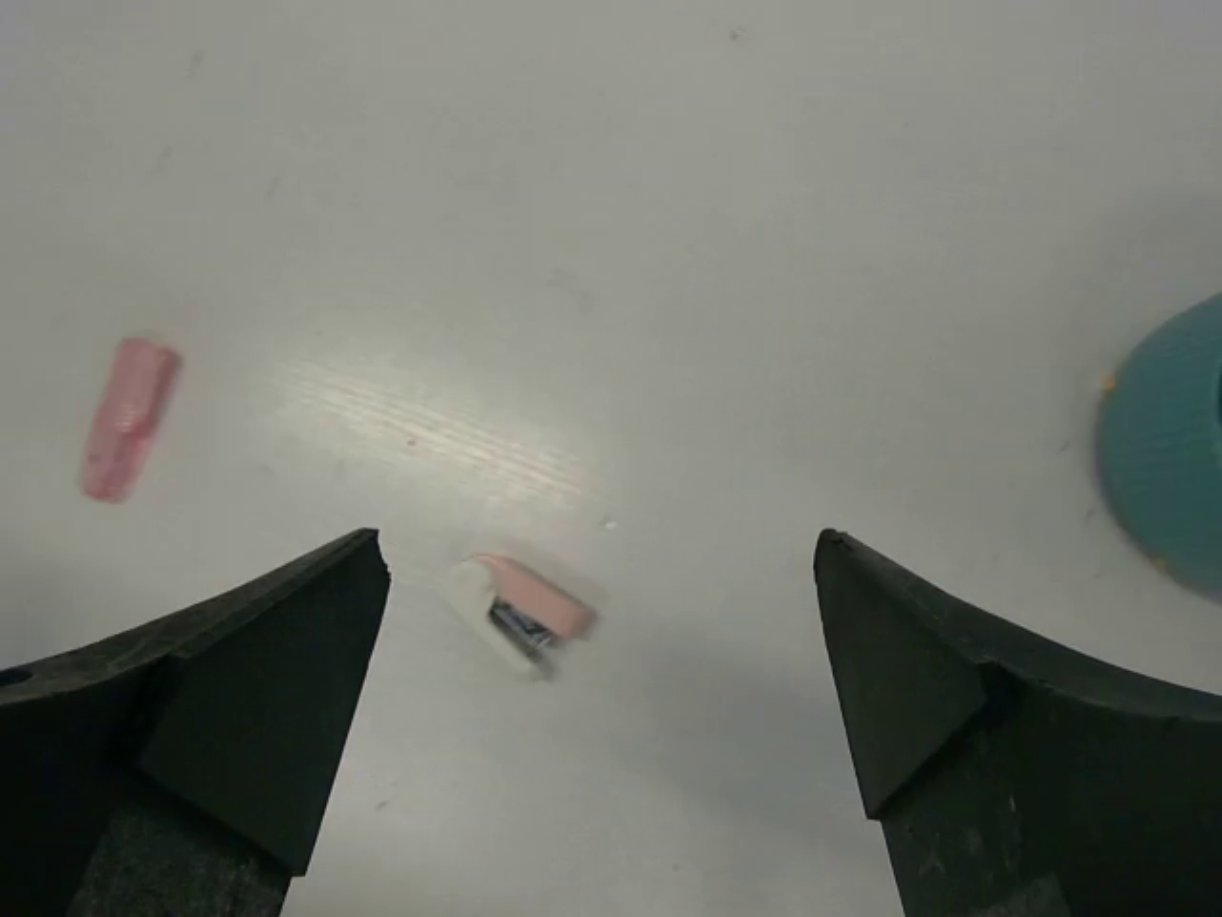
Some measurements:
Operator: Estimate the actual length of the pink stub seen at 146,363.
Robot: around 0.085 metres
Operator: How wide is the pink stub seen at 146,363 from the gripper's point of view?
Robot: around 0.031 metres
